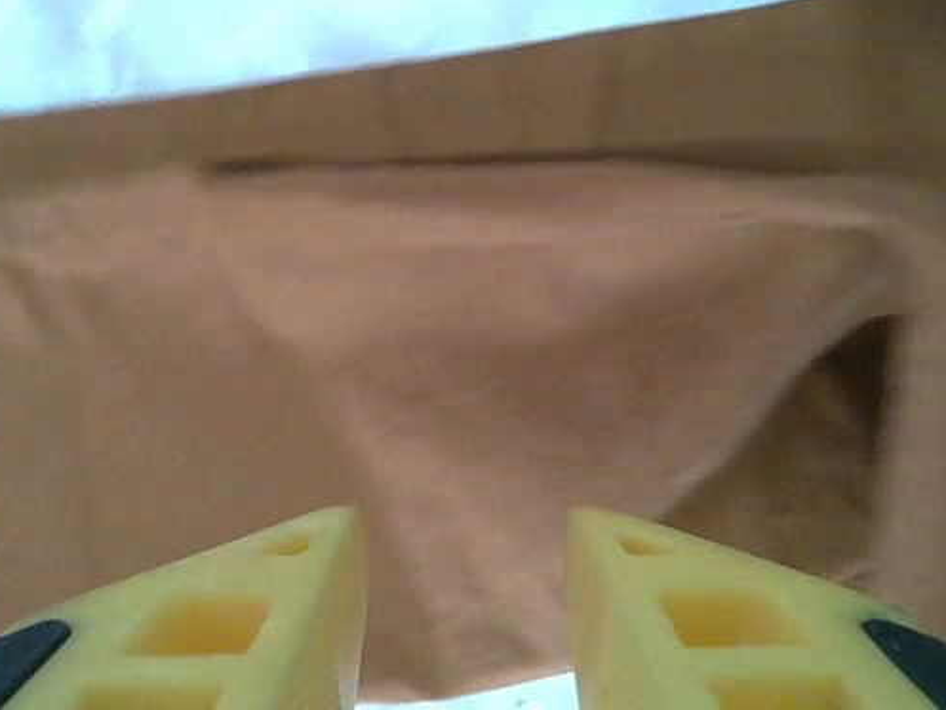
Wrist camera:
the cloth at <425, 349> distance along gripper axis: 14.2 cm
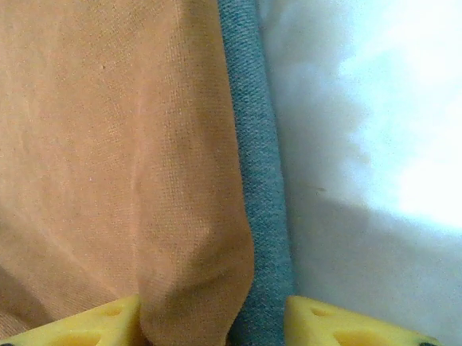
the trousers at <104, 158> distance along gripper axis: 6.4 cm
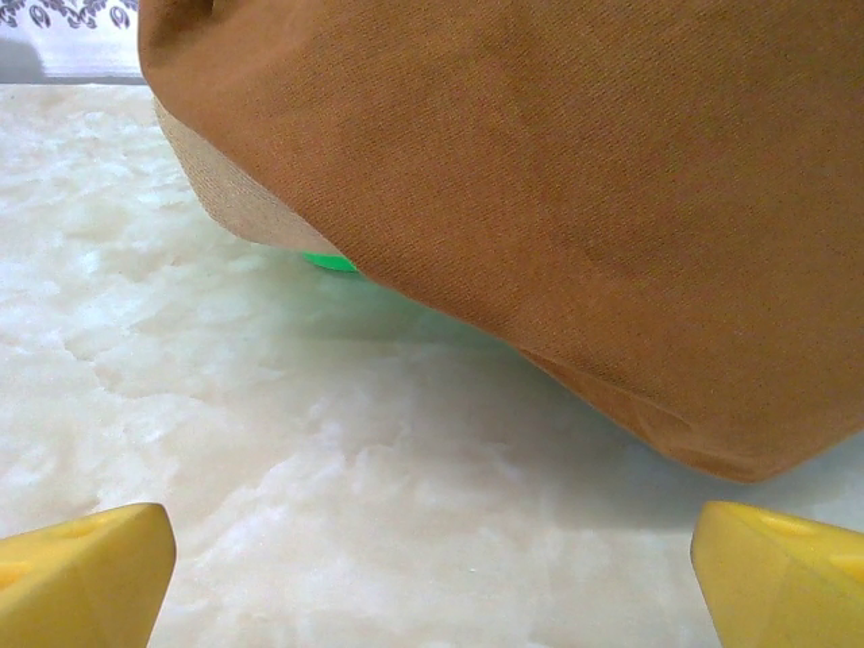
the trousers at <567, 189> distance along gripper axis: 4.4 cm
